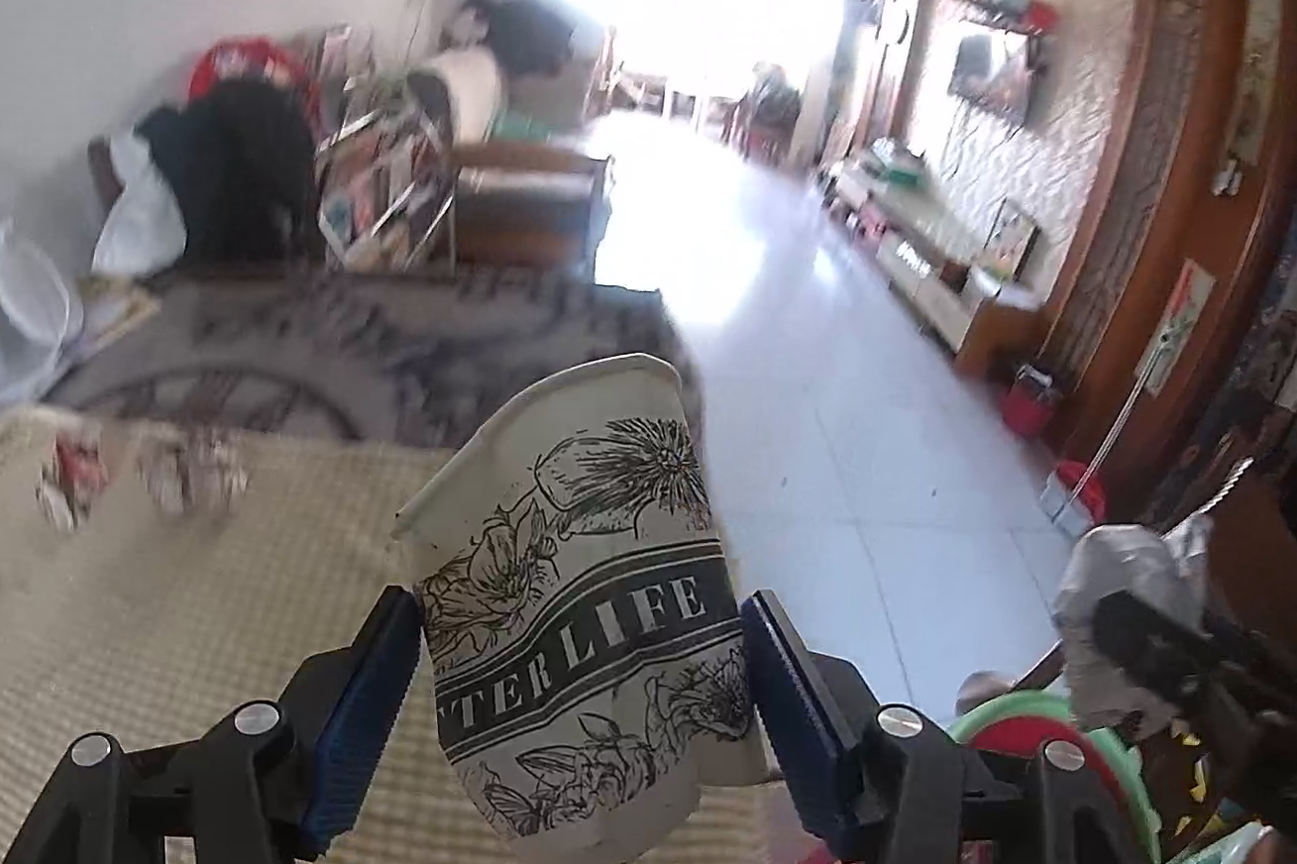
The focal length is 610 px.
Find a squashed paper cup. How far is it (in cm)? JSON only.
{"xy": [581, 625], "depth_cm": 9.1}
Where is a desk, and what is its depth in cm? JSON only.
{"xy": [135, 675], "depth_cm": 29.6}
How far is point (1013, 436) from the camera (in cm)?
188.8
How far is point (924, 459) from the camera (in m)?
1.732
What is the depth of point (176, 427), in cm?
47.7
